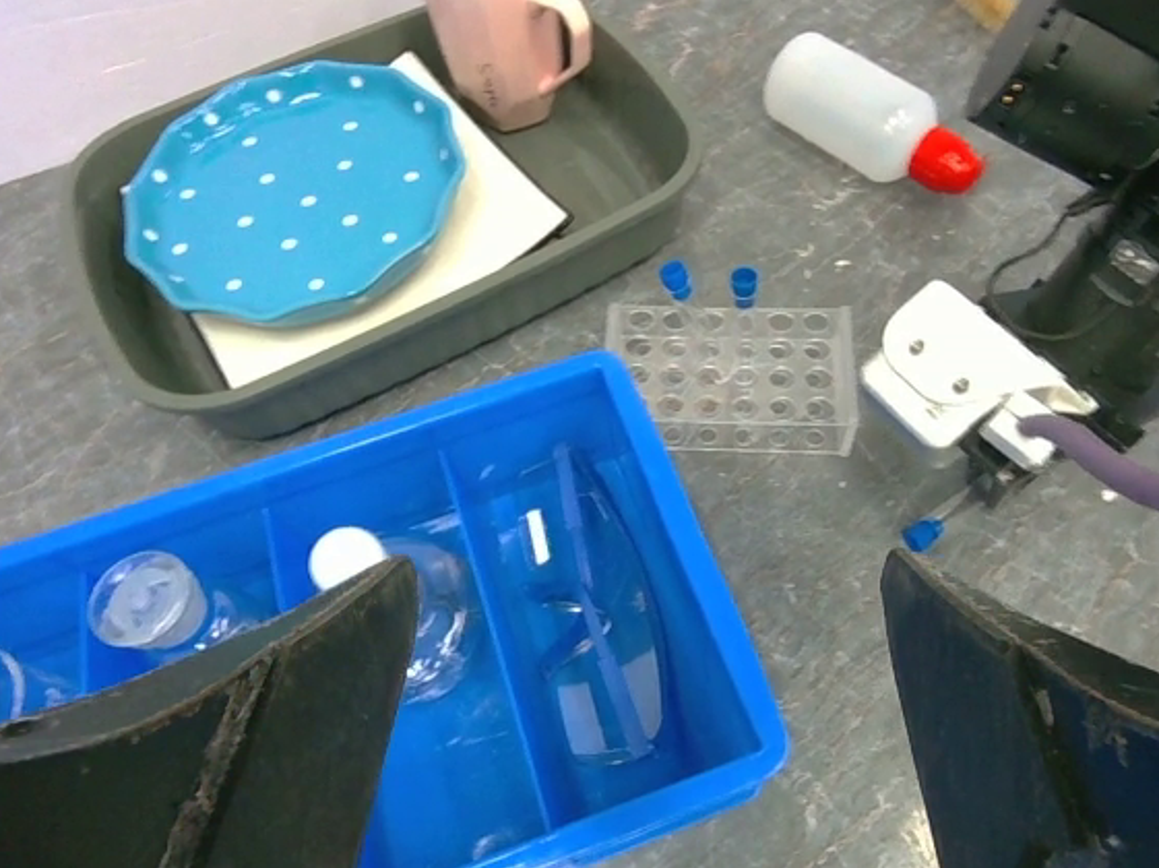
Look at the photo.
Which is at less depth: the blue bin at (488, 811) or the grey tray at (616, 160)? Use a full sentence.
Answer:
The blue bin at (488, 811) and the grey tray at (616, 160) differ in depth, and the closer of them is the blue bin.
